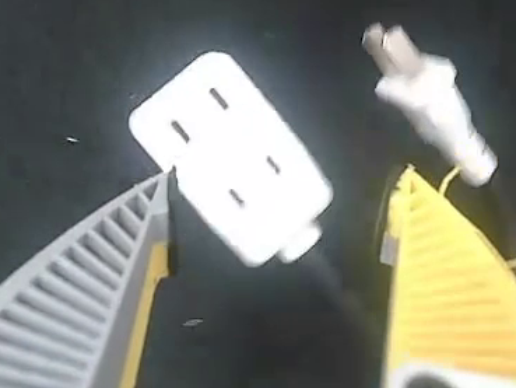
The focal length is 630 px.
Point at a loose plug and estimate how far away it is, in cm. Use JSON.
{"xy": [431, 101], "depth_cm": 18.1}
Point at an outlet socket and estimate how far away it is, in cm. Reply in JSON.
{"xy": [228, 157], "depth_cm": 17.9}
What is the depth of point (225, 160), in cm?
17.9
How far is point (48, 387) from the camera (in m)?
0.077
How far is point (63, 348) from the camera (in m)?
0.083
